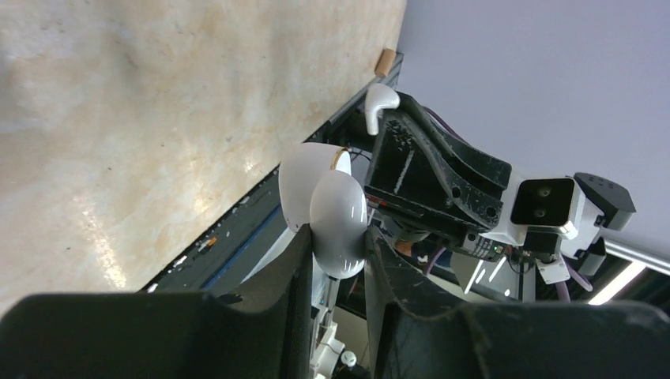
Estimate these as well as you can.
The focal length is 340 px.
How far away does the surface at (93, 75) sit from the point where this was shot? 17.4 centimeters
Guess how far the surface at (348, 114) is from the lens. 56.7 centimeters
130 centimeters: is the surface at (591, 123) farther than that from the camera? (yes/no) no
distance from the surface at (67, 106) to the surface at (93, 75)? 2.0 centimeters
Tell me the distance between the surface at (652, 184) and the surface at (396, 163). 78.2 centimeters
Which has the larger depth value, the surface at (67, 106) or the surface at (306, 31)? the surface at (306, 31)
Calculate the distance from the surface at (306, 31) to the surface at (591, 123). 65.8 centimeters
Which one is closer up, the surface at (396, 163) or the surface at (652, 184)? the surface at (396, 163)
